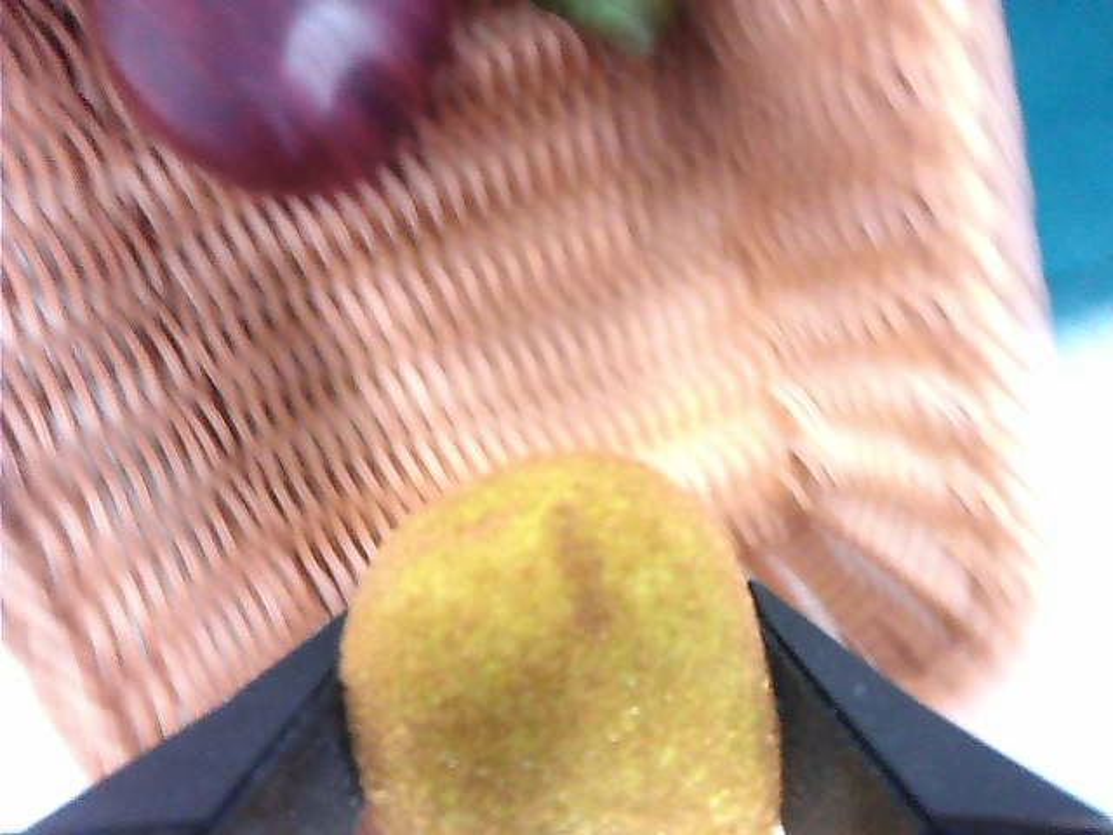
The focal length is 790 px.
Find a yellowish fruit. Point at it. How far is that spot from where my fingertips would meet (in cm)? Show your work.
Where the fingertips would meet: pixel (575, 607), depth ~ 12.3 cm
Yellowish fruit: pixel (560, 651), depth ~ 8.1 cm
Forward = object depth - fingertip depth = 8.1 - 12.3 = -4.2 cm
Right of the fingertips ~ -0.2 cm
Down from the fingertips ~ -0.6 cm
Total distance = sqrt(forward**2 + right**2 + down**2) = sqrt((-4.2)**2 + (-0.2)**2 + (-0.6)**2) = 4.2 cm
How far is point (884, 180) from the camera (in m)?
0.14
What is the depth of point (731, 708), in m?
0.09
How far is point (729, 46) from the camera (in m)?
0.16
